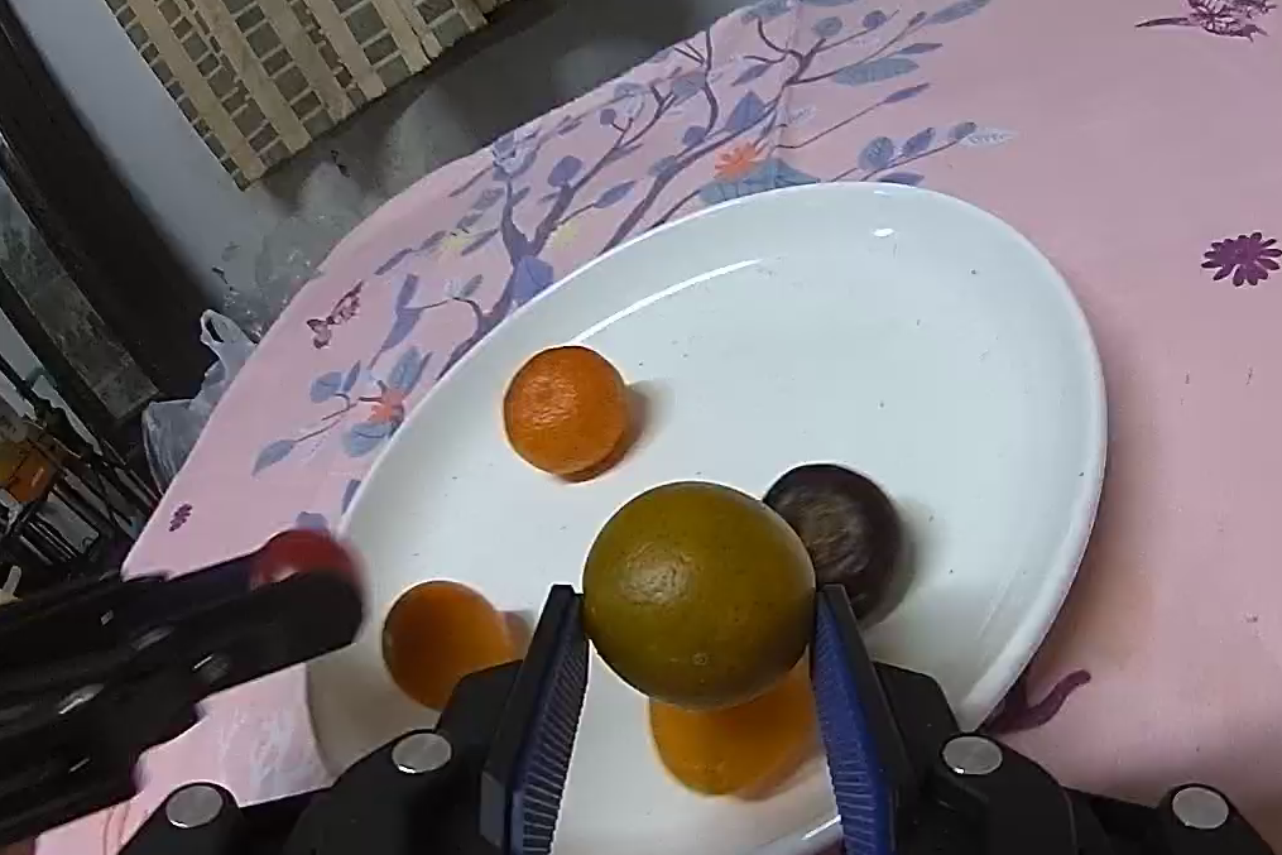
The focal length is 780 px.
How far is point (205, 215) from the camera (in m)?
1.333
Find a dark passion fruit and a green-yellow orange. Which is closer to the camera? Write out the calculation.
Dark passion fruit: at (841, 538), depth: about 17.4 cm
Green-yellow orange: at (699, 595), depth: about 10.7 cm
Comparison: 10.7 < 17.4
Closer: green-yellow orange
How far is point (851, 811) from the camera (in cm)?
8.1
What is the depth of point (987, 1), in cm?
39.5
